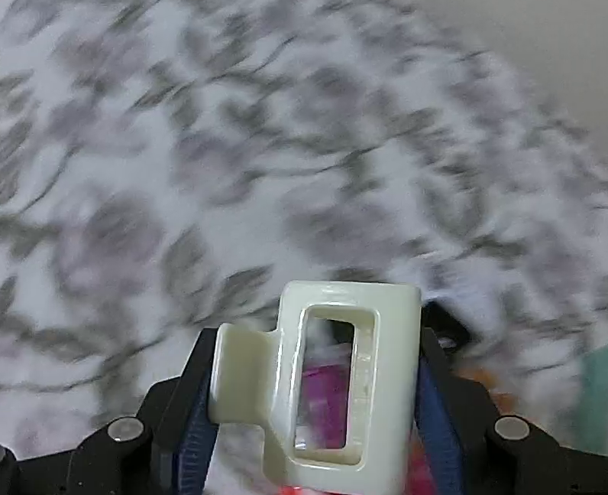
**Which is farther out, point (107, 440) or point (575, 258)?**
Point (575, 258)

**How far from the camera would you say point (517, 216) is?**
33.0 cm

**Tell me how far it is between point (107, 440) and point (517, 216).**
32.8 cm

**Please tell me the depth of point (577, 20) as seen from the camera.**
37.0 cm

